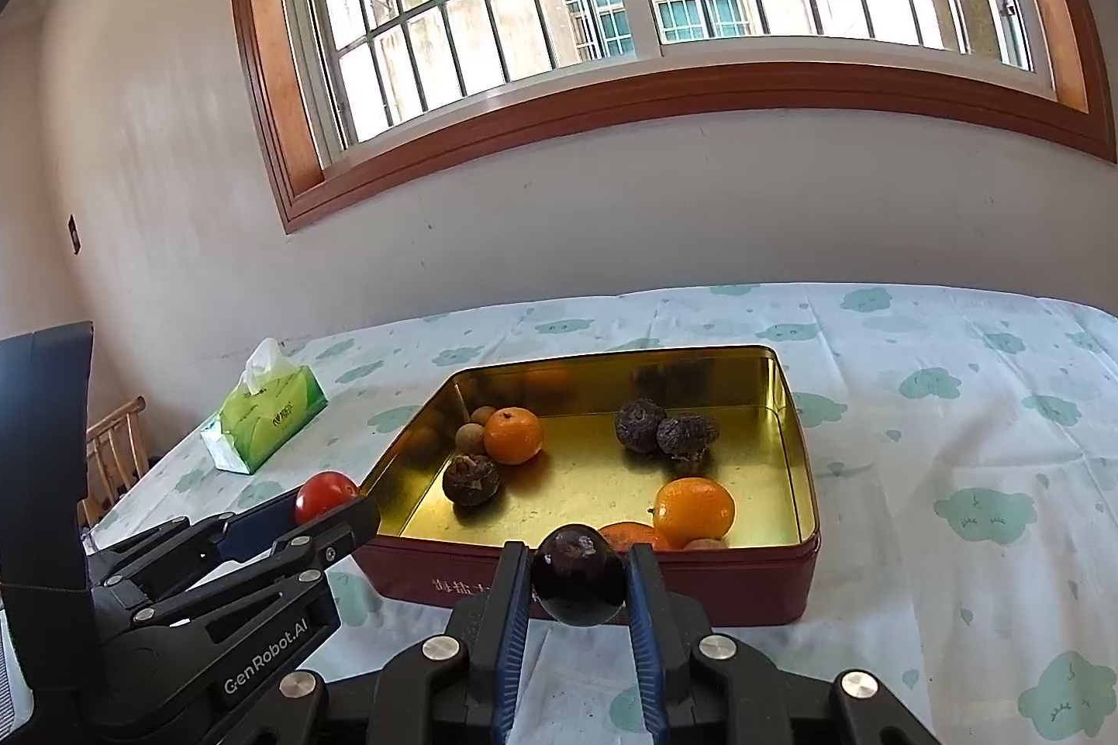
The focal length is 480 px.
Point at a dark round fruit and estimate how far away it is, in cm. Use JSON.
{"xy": [577, 582], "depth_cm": 11.2}
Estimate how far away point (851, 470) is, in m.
0.254
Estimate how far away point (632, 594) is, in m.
0.105
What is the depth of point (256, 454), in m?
0.415
